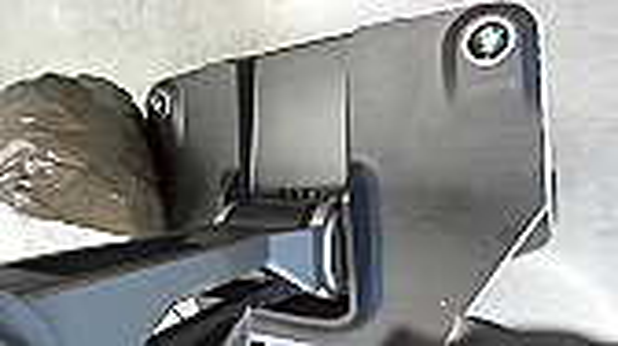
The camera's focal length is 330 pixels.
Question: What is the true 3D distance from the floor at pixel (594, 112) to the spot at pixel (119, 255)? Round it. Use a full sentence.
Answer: Measured in 3D, the distance from the floor at pixel (594, 112) to the spot at pixel (119, 255) is 71 cm.

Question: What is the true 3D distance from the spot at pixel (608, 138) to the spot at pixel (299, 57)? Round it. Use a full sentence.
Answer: Measured in 3D, the distance from the spot at pixel (608, 138) to the spot at pixel (299, 57) is 53 cm.

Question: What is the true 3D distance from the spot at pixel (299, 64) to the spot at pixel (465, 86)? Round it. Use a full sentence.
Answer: Measured in 3D, the distance from the spot at pixel (299, 64) to the spot at pixel (465, 86) is 27 cm.

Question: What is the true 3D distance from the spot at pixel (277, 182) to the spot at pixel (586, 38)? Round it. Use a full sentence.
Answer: Measured in 3D, the distance from the spot at pixel (277, 182) to the spot at pixel (586, 38) is 57 cm.

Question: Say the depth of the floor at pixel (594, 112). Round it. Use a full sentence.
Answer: The floor at pixel (594, 112) is at a depth of 56 cm.

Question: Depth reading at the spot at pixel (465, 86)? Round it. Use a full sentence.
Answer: The z-distance from the camera to the spot at pixel (465, 86) is 39 cm.

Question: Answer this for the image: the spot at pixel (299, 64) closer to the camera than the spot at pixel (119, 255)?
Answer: no

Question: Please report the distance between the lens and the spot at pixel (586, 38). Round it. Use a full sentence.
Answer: The camera sees the spot at pixel (586, 38) at a depth of 55 cm.

